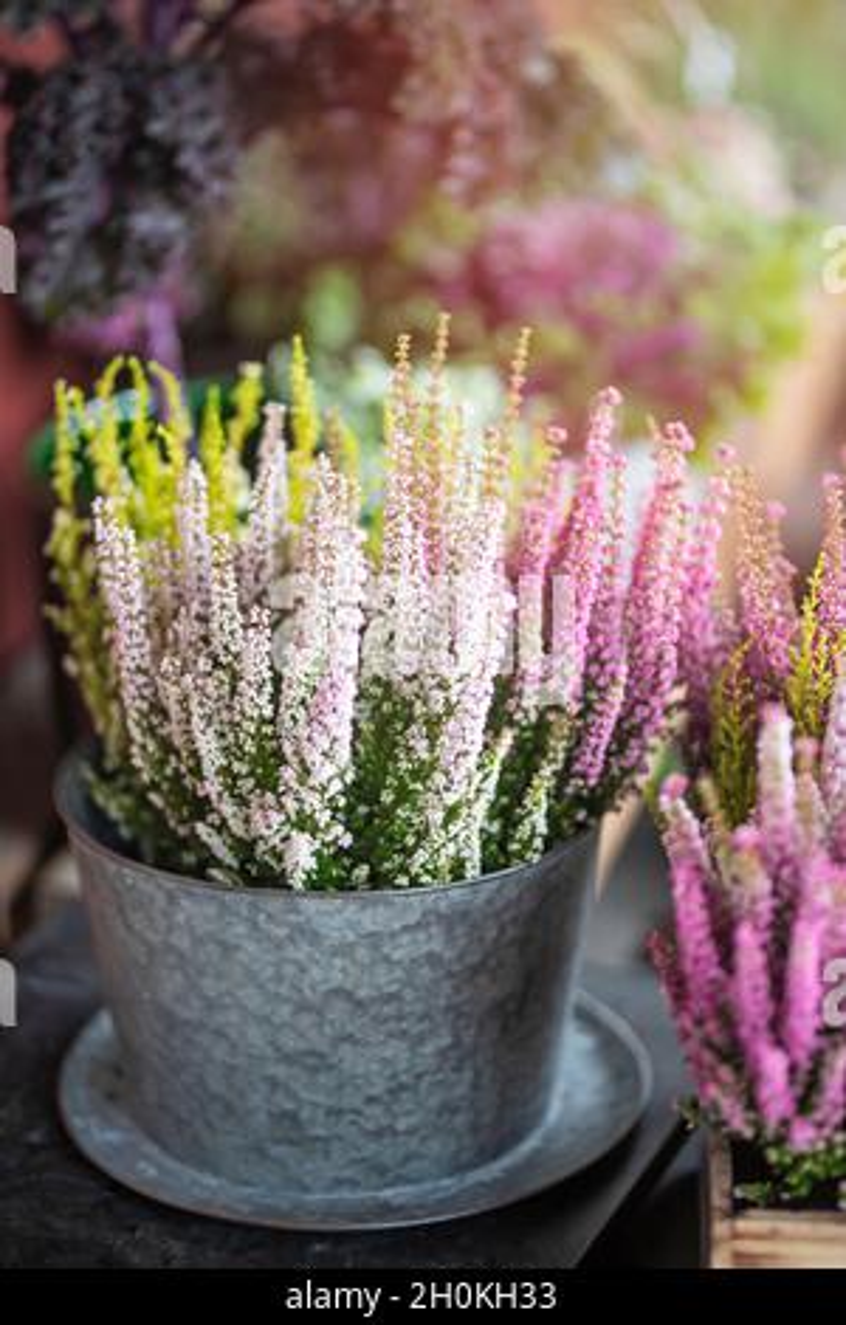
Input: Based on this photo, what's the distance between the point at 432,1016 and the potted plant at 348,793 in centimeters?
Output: 10.0
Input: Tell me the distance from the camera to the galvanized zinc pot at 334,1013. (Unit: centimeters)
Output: 105.8
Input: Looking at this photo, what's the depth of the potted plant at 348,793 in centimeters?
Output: 105.3
